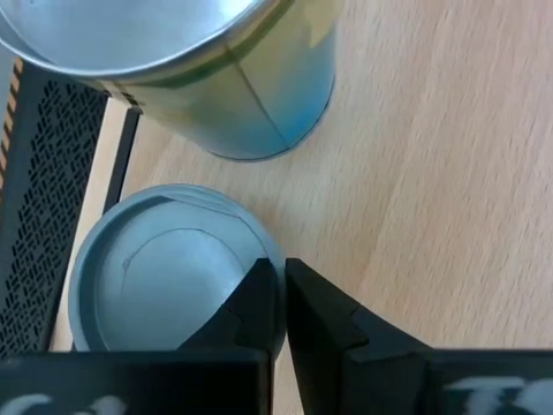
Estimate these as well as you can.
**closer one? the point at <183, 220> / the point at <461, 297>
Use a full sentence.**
Of the point at <461, 297> and the point at <183, 220>, the one nearer the lens is the point at <183, 220>.

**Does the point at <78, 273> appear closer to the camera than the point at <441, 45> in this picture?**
Yes

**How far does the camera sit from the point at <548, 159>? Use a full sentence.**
In this image, the depth of the point at <548, 159> is roughly 0.150 m.

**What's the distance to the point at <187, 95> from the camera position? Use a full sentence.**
In this image, the depth of the point at <187, 95> is roughly 0.081 m.

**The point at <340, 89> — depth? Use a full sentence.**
In camera coordinates, the point at <340, 89> has a depth of 0.158 m.

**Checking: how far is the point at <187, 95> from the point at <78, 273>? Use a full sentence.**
The point at <187, 95> and the point at <78, 273> are 0.066 m apart.

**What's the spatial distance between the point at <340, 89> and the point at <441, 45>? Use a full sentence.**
From the point at <340, 89> to the point at <441, 45> it is 0.042 m.

